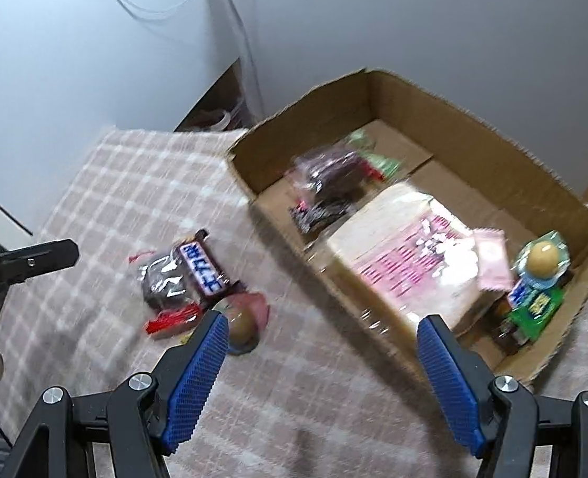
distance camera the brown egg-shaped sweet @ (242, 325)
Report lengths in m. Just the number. 0.220
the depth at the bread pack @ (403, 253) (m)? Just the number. 0.193
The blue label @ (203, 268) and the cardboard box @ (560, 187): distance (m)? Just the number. 0.275
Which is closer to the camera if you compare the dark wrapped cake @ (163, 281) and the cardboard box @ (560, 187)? cardboard box
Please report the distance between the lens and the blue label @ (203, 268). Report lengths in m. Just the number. 0.246
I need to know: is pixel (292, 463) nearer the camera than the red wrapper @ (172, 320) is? Yes
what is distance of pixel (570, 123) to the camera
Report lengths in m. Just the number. 0.480
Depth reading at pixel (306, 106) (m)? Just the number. 0.265
